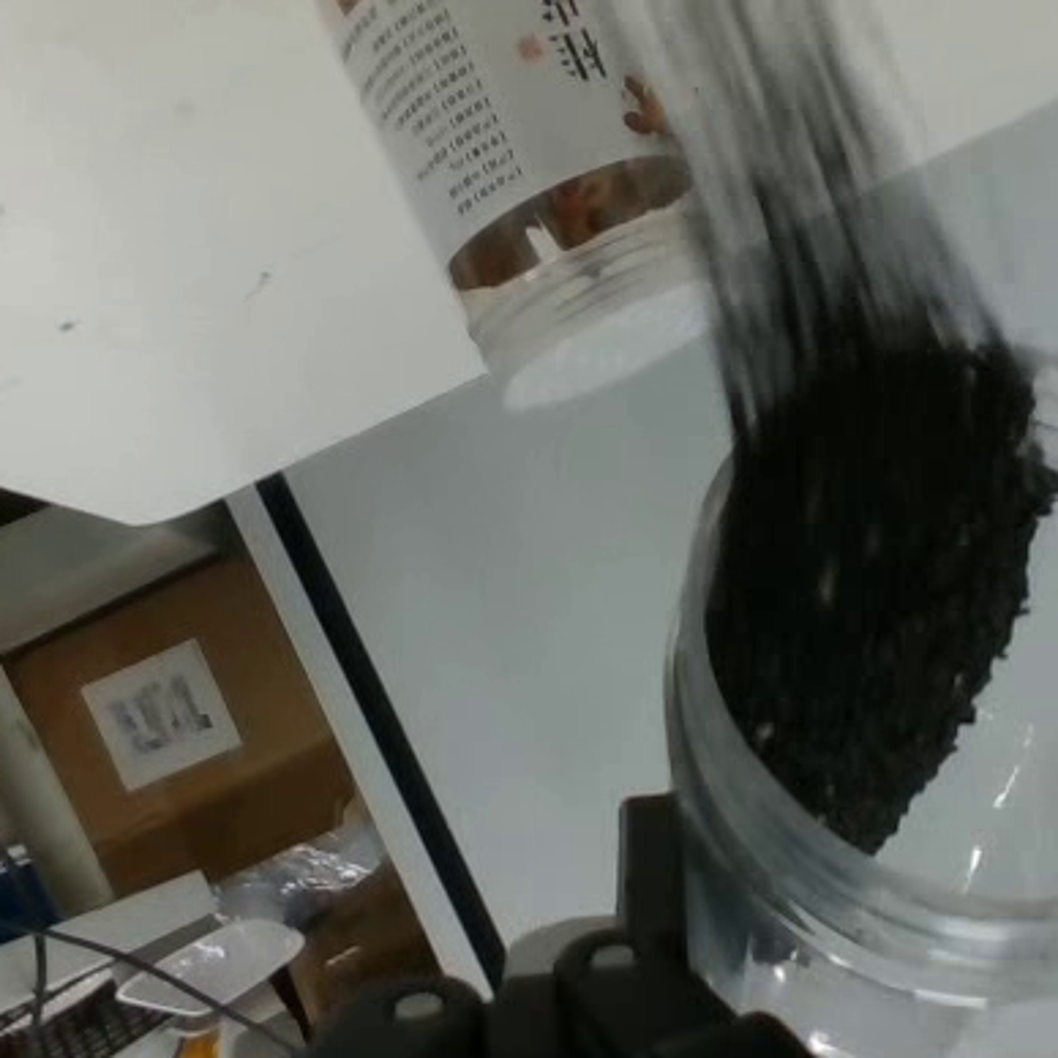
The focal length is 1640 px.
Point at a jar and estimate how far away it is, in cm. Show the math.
Position in the image: (516, 115)
Opposite edges: (415, 214), (658, 102)
Size in pixels = sqrt((658 - 415)^2 + (214 - 102)^2) = 268 px
Physical size ≈ 6.0 cm
Distance from the camera = focal length * physical size / size in pixels = 1640 * 6.0 / 268 = 36.7 cm
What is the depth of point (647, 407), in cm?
110.8
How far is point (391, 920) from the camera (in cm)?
189.4
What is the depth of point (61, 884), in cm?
112.8
